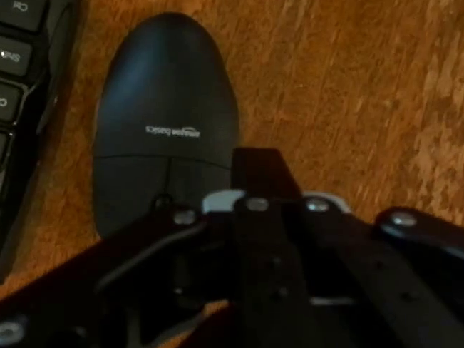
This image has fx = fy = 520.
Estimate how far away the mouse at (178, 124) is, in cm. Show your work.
Physical span ≈ 5.9 cm
Opposite edges: (95, 124), (238, 124)
Span in the image = 238 - 95 = 143 px
Depth = focal length · physical span / span in the image = 520 · 5.9 / 143 = 21.5 cm
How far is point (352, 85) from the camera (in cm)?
25.0
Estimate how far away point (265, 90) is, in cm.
24.4
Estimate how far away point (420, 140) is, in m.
0.26
